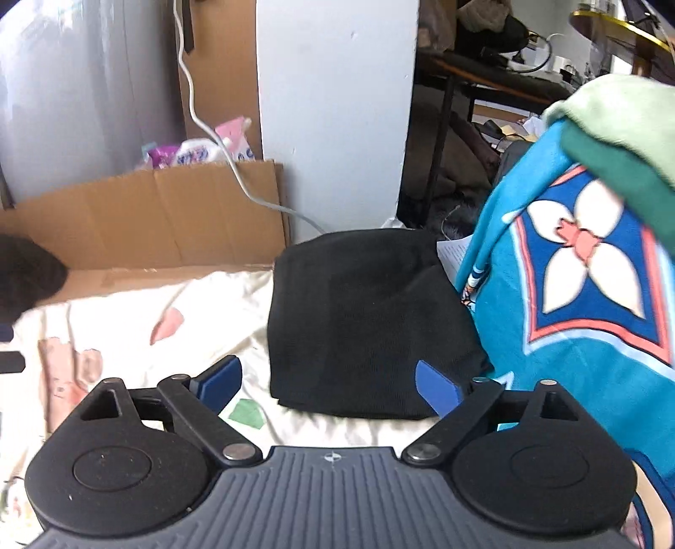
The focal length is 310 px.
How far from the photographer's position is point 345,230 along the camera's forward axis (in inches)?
22.80

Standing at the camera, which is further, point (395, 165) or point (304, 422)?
point (395, 165)

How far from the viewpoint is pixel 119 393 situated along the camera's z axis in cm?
6.9

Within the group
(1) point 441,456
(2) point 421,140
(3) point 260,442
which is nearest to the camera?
(1) point 441,456

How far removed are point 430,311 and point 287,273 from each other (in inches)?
8.61

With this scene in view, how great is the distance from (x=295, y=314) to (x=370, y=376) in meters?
0.132

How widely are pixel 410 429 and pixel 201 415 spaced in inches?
13.86

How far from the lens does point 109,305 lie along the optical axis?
50.3cm

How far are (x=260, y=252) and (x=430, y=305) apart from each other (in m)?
0.330

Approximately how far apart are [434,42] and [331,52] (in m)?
0.204

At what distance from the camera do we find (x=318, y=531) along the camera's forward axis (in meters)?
0.037

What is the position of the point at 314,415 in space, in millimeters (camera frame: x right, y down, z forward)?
(-25, 167, 382)

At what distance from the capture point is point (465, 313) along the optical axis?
0.406 m

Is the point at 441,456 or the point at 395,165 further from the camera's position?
the point at 395,165

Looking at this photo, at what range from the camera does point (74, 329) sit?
44.9 cm

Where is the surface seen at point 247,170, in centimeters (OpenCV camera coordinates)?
(-13.8, -18.3, 46.2)

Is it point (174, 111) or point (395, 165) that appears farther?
point (174, 111)

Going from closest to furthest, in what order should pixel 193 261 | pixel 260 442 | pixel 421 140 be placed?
pixel 260 442
pixel 193 261
pixel 421 140

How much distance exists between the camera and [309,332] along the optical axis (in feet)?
1.382

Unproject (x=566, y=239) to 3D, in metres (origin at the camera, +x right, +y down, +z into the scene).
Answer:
(0.187, -0.037, 0.199)

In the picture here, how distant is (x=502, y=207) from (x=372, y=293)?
0.240 metres

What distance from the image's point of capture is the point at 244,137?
0.603m

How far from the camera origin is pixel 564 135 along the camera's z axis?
0.185 m
